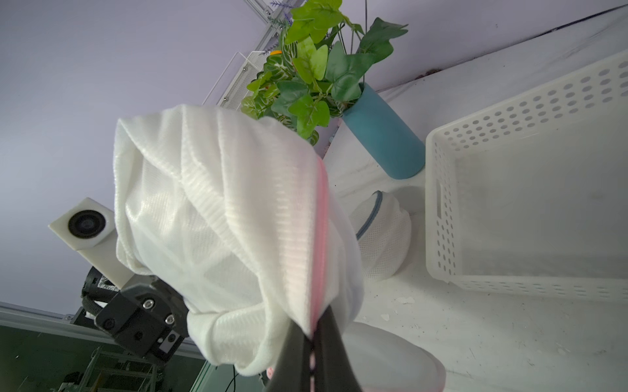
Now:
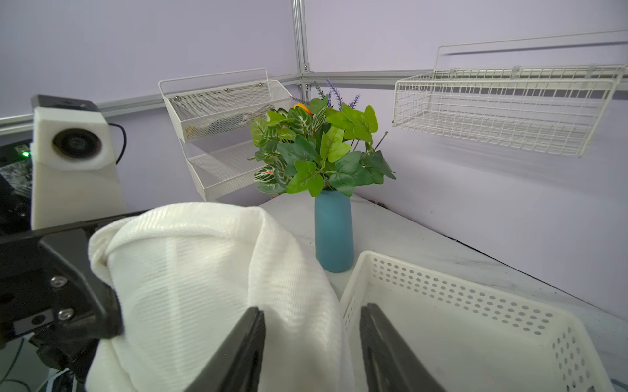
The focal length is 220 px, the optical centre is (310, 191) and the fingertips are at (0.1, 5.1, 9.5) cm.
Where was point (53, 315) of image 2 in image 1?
[170, 327]
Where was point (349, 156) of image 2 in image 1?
[332, 57]
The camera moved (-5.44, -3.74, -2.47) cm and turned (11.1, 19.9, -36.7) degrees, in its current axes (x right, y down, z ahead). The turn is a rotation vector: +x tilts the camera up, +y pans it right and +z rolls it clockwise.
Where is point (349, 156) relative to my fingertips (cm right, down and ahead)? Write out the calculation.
Match in image 1: (332, 57)
Lens distortion: small, but non-square pixels can throw off triangulation
Depth: about 32.8 cm
Right of the camera: about 5.8 cm
Down from the camera: about -4.8 cm
Offset = (right, down, depth) - fingertips = (5.8, -4.8, 32.8) - (0.1, 5.1, 9.5) = (5.7, -9.9, 23.3) cm
Would closing now pinch that exact spot? no
